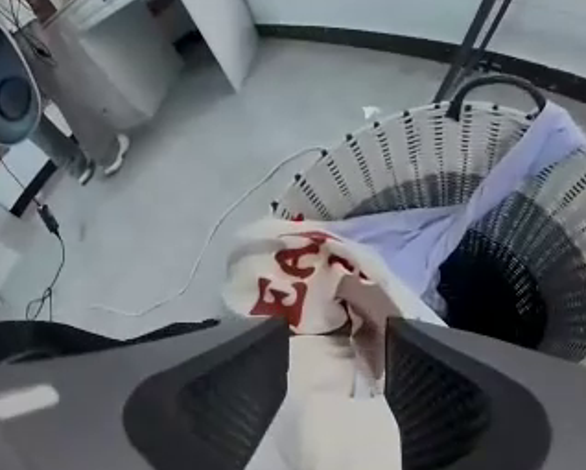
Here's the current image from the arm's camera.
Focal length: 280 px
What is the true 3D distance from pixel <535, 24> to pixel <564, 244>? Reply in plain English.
roughly 76.4 cm
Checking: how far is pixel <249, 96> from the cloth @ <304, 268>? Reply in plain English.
roughly 120.2 cm
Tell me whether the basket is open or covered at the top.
Open at the top
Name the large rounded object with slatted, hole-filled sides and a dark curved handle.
It is a woven-style basket.
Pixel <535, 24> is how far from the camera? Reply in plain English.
Its depth is about 50.1 cm.
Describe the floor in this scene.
The floor is a smooth, plain grey surface.
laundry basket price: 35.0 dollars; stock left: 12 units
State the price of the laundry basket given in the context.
The laundry basket costs 35.0 dollars.
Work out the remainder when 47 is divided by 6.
The remainder is 5
